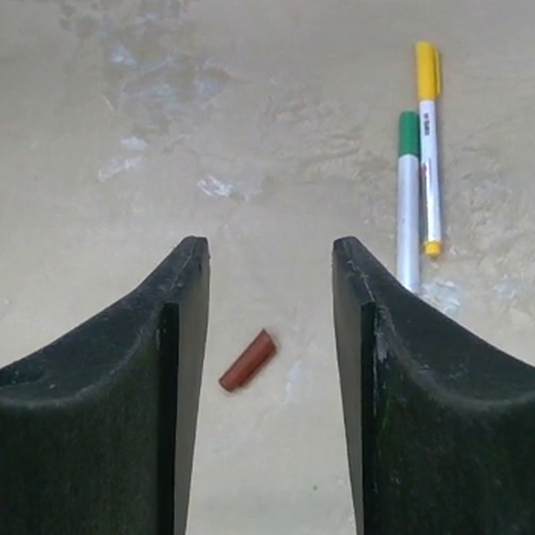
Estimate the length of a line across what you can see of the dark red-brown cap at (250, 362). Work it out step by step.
True size: about 4.3 cm
Endpoints: (226, 390), (273, 336)
Size in the image = sqrt((273 - 226)^2 + (390 - 336)^2) = 72 px
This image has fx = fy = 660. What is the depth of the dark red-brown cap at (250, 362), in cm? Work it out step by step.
Depth = focal length * true size / size in the image = 660 * 4.3 / 72 = 39.4 cm
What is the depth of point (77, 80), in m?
0.498
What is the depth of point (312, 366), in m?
0.397
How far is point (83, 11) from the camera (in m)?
0.517
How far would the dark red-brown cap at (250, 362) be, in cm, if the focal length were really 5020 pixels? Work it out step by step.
Depth = focal length * true size / size in the image = 5020 * 4.3 / 72 = 299.8 cm
